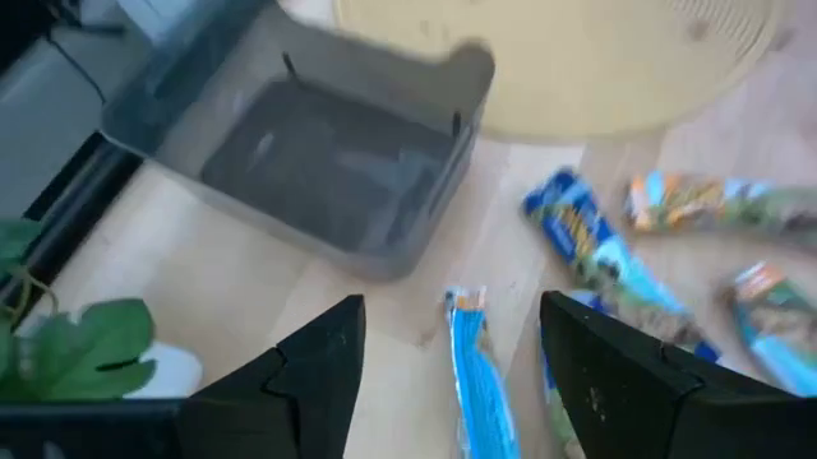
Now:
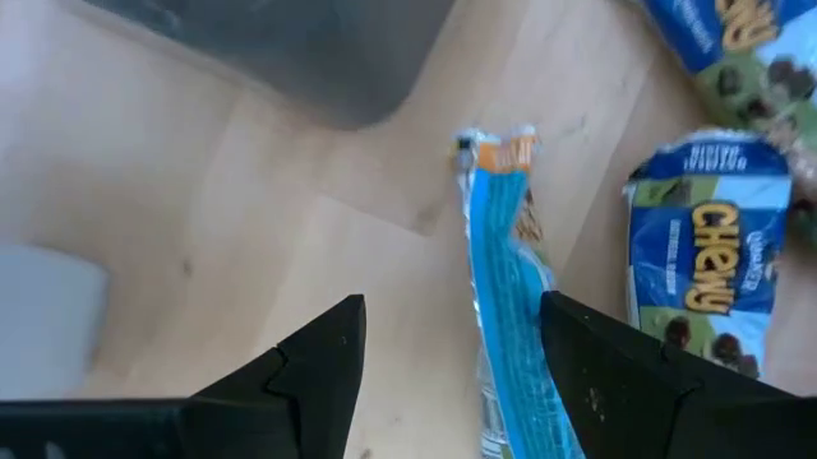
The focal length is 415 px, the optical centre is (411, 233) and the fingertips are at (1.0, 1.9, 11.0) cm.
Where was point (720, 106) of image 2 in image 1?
[580, 280]
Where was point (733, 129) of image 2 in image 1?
[588, 289]
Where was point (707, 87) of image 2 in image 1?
[574, 270]
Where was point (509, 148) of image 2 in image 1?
[474, 297]
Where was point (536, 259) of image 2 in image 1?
[492, 361]
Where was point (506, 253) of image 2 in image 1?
[474, 352]
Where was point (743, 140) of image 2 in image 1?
[590, 297]
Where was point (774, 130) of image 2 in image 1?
[604, 292]
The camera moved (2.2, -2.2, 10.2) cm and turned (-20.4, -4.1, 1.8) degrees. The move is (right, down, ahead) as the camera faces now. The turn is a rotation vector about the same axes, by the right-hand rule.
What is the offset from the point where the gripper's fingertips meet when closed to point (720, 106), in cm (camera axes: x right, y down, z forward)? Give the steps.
Match in image 1: (580, 280)
Lens distortion: small
With the camera's turn undone = (580, 280) rotated by (20.4, 4.1, -1.8) degrees = (620, 123)
Disparity in x = 620 − 720 = -100 px
Pixels from centre = 620 − 411 = 209 px
Depth = (focal length × move right − pixels from centre × move ahead) ÷ disparity = (415 × 2.2 − 209 × 10.2) ÷ (-100) = (913 − 2131.8) ÷ (-100) = -1218.8 ÷ (-100) = 12.2 cm
Right of the camera = (x − centre x) × depth ÷ focal length = (720 − 411) × 12.2 ÷ 415 = 9.1 cm
Down from the camera = (y − centre y) × depth ÷ focal length = (106 − 233) × 12.2 ÷ 415 = -3.7 cm
From the fingertips = (right, down, depth) − fingertips = (9.1, -3.7, 12.2) − (1.0, 1.9, 11.0) = (8.1, -5.6, 1.2) cm
Between the fingers? no
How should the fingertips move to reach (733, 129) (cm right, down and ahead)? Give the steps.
Match in image 1: (588, 289)
Lens distortion: small
With the camera's turn undone = (588, 289) rotated by (20.4, 4.1, -1.8) degrees = (628, 132)
Disparity in x = 628 − 733 = -105 px
Pixels from centre = 628 − 411 = 217 px
Depth = (focal length × move right − pixels from centre × move ahead) ÷ disparity = (415 × 2.2 − 217 × 10.2) ÷ (-105) = (913 − 2213.4) ÷ (-105) = -1300.4 ÷ (-105) = 12.4 cm
Right of the camera ≈ 9.8 cm
Down from the camera ≈ -3.2 cm
From the fingertips = (right, down, depth) − fingertips = (9.8, -3.2, 12.4) − (1.0, 1.9, 11.0) = (8.8, -5.1, 1.4) cm
Between the fingers? no
